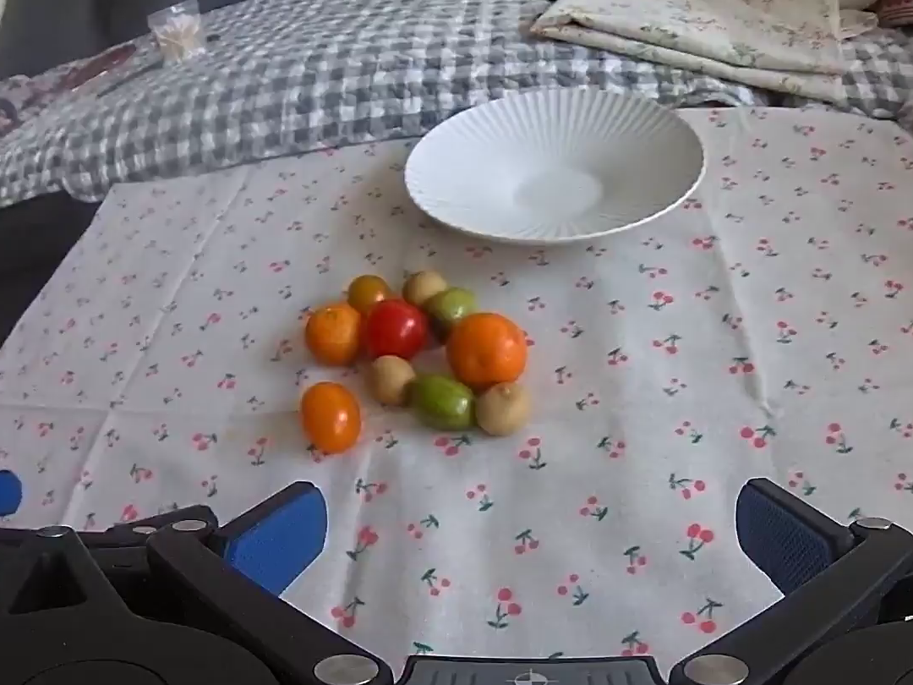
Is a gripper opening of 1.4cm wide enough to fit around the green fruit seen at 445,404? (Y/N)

N

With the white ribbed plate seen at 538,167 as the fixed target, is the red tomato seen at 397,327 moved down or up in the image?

Up

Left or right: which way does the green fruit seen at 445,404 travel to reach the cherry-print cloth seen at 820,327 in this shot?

Right

